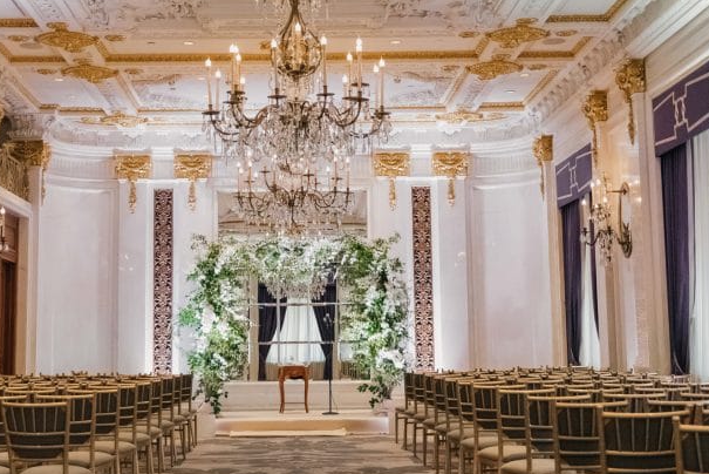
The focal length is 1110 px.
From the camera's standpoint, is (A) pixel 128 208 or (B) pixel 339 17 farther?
(A) pixel 128 208

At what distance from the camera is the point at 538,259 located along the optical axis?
16576mm

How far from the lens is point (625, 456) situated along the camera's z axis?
15.1 feet

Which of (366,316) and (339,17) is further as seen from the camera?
(366,316)

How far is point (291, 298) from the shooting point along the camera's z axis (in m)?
16.5

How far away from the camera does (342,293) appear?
16.7 meters

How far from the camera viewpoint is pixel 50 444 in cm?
574

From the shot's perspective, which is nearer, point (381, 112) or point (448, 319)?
point (381, 112)

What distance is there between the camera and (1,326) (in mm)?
14621

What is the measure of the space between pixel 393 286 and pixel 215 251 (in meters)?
2.67

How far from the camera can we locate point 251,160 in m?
9.80

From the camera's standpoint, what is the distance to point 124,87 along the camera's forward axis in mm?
13721

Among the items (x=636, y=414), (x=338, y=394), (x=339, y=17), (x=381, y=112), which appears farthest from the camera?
(x=338, y=394)

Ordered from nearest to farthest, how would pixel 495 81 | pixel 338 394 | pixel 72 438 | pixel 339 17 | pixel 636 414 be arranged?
1. pixel 636 414
2. pixel 72 438
3. pixel 339 17
4. pixel 495 81
5. pixel 338 394

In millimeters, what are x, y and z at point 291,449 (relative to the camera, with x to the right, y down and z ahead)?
(-620, 2068, 10891)

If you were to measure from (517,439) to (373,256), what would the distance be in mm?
9557

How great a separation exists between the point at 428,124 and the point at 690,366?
23.5ft

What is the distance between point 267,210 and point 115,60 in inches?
99.8

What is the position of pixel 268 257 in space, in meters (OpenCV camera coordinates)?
(-1.24, 0.30, 16.02)

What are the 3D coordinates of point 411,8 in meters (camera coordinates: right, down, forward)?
(0.56, -2.23, 10.73)

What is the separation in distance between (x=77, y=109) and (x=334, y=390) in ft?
18.0

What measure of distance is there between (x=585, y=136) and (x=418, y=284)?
13.9 ft

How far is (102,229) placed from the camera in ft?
54.6
